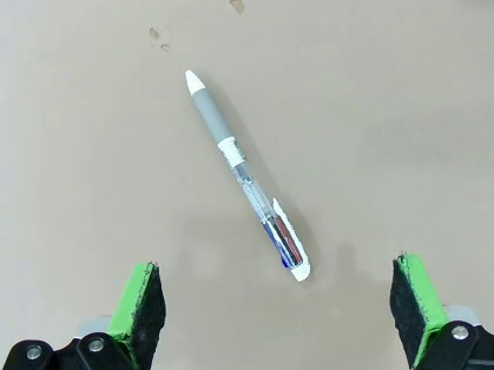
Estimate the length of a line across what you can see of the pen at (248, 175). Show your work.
Physical size ≈ 13.9 cm
Endpoints: (189, 70), (306, 277)
Apparent size = √((306 − 189)² + (277 − 70)²) = 238 px
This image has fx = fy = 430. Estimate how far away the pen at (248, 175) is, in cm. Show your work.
Distance = focal length × physical size ÷ apparent size = 430 × 13.9 ÷ 238 = 25.1 cm
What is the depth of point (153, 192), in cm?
25.6
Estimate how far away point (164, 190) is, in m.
0.26
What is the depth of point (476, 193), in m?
0.23
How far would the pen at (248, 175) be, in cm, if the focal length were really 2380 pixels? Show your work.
Distance = focal length × physical size ÷ apparent size = 2380 × 13.9 ÷ 238 = 139.0 cm
